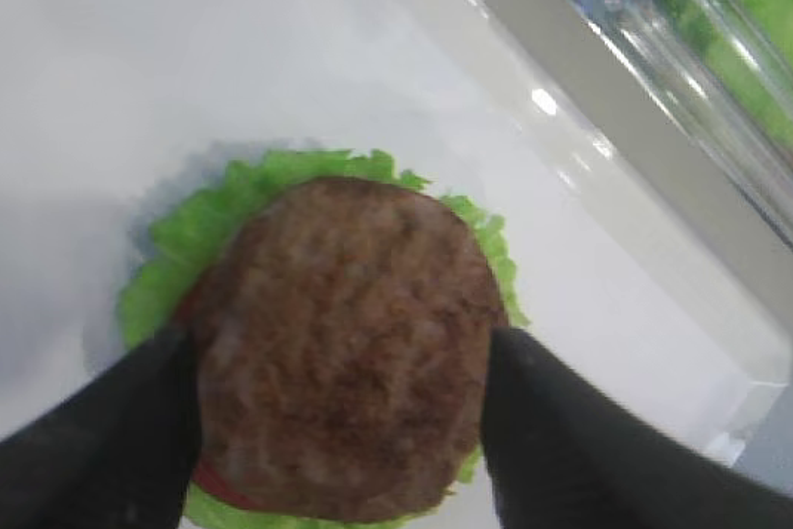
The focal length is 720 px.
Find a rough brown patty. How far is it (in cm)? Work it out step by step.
Location: (349, 310)
Opposite edges: (306, 515), (376, 183)
Size in the image = sqrt((376 - 306)^2 + (515 - 183)^2) = 339 px
True size ≈ 8.9 cm
Distance from the camera = focal length * true size / size in the image = 720 * 8.9 / 339 = 18.9 cm
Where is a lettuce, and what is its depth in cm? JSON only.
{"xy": [193, 233], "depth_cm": 19.4}
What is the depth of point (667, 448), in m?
0.081
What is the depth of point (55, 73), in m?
0.201
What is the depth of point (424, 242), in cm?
19.1
